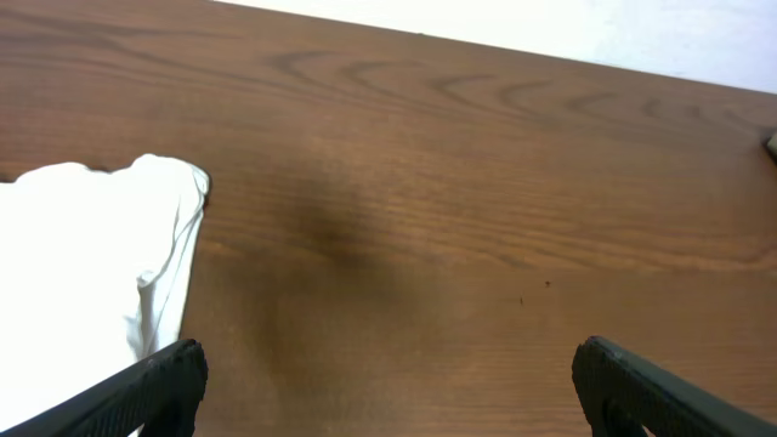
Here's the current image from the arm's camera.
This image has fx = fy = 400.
From the hand's current position, the wrinkled cloth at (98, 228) is to the left.
The forward offset of the wrinkled cloth from the gripper's fingertips along the gripper's axis is 18.5 cm.
